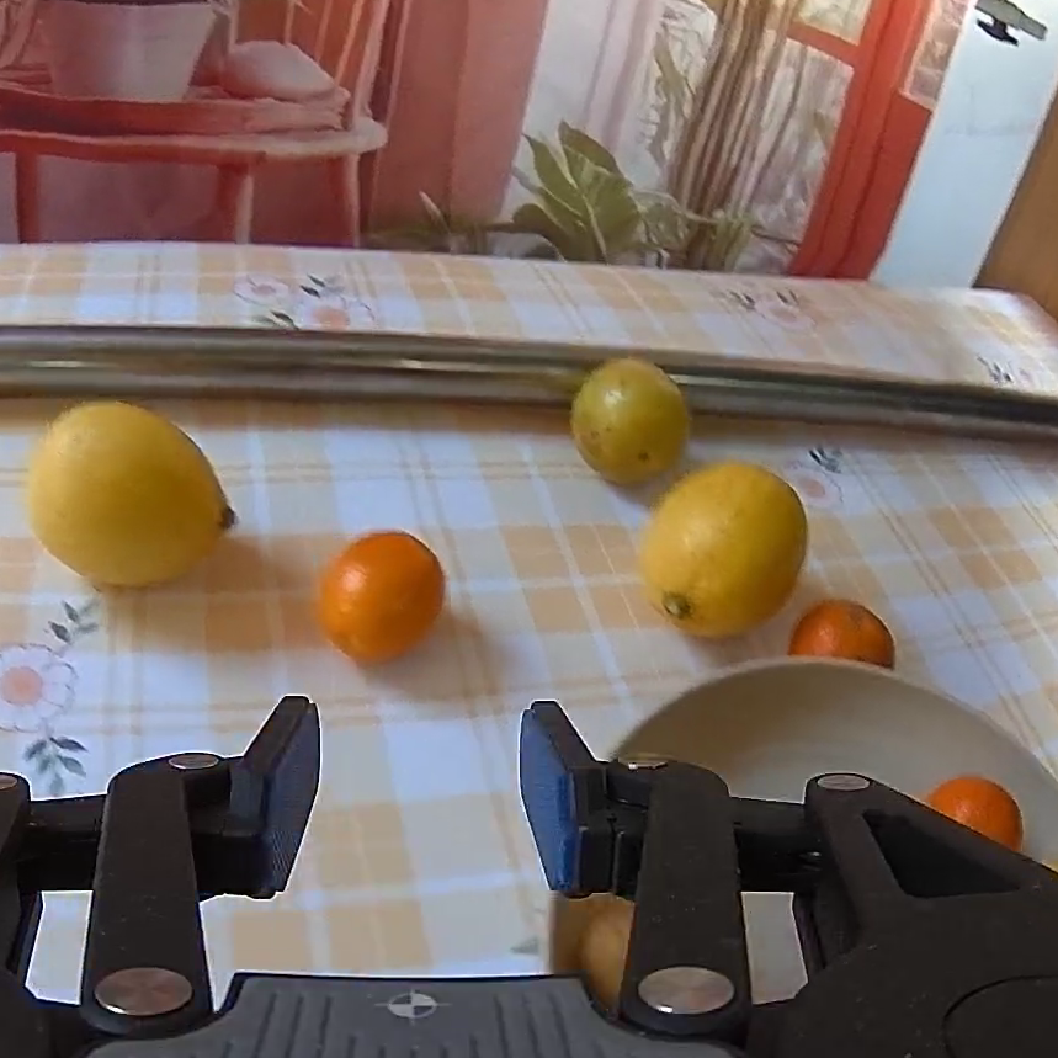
Q: If a photographer sorted just the yellow-green round fruit @ (627,421) and the brown kiwi into near and far layers, would the brown kiwi go in the foreground or the background?
A: the foreground
Q: Does the yellow-green round fruit @ (627,421) fail to be farther from the camera than the brown kiwi?
A: no
